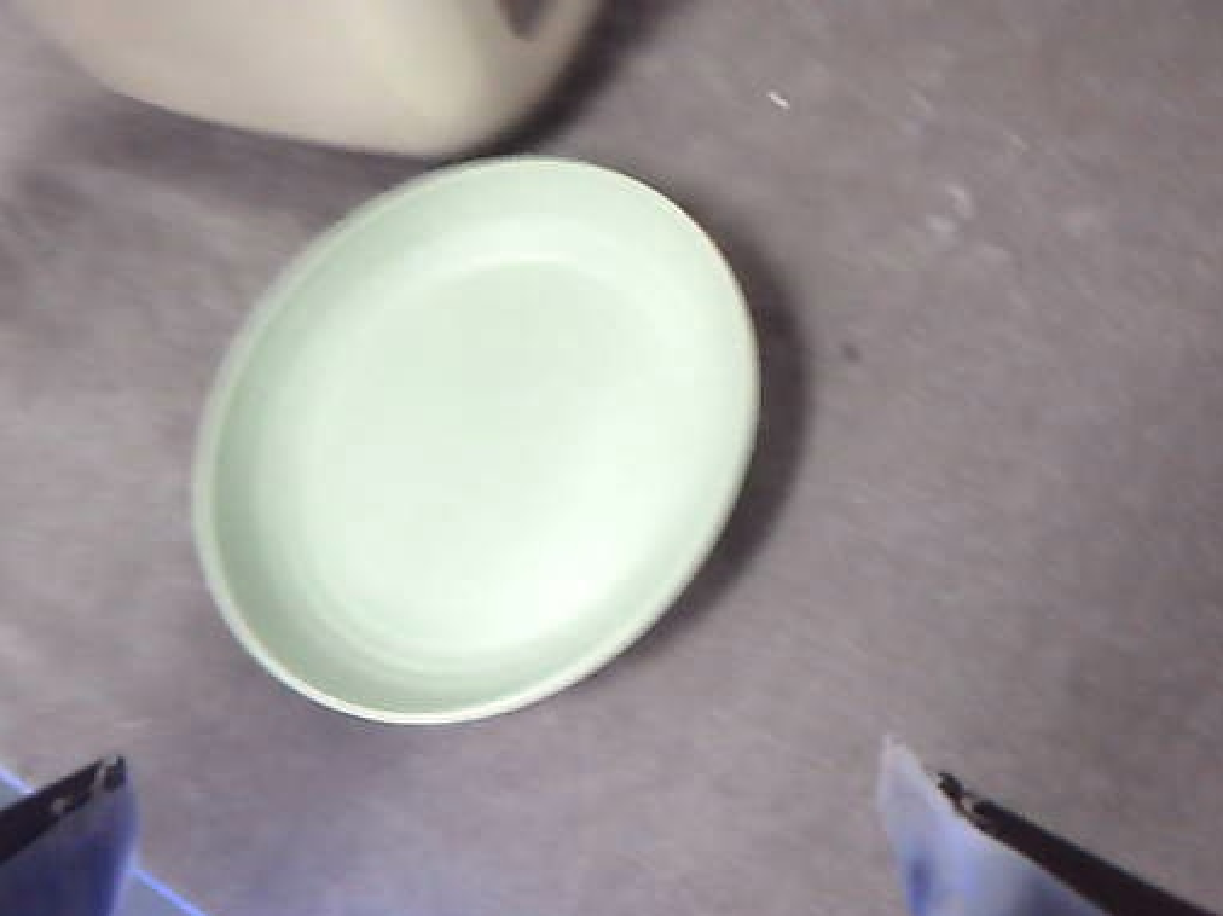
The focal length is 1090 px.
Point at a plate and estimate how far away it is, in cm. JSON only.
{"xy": [477, 436], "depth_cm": 38.0}
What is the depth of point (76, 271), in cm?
48.5
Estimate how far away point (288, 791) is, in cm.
37.1
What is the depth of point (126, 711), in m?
0.407
